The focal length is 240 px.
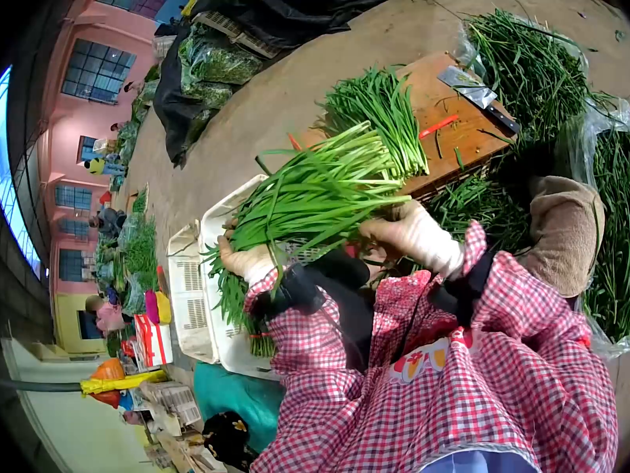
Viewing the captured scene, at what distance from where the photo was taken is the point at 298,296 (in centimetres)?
32.2

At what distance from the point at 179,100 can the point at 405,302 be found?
1.834 meters

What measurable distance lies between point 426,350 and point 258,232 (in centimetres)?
29.0

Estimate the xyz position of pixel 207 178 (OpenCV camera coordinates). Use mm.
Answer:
(-820, -437, 1685)

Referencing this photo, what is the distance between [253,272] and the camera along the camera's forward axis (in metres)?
0.342

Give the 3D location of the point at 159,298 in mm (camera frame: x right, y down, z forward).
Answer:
(-1444, 555, 1843)

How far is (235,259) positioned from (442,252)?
0.290 m

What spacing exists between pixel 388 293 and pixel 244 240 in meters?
0.327

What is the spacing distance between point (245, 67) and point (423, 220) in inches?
67.34

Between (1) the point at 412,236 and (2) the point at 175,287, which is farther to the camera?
(2) the point at 175,287

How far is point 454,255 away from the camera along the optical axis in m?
0.253

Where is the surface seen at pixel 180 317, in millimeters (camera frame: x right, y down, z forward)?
(-757, 446, 1148)

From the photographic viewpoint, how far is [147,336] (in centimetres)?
166.9

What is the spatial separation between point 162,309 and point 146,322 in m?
0.215

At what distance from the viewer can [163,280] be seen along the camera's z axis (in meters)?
1.968

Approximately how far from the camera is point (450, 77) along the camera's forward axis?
0.471 m

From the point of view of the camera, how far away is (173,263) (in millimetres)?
1180

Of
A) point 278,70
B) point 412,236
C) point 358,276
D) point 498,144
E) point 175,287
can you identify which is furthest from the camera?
point 278,70

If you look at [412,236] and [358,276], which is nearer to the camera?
[412,236]

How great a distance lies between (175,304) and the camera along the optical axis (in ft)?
3.714

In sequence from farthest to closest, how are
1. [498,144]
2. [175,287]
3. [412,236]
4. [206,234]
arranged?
1. [175,287]
2. [206,234]
3. [498,144]
4. [412,236]

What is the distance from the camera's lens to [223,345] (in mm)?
860
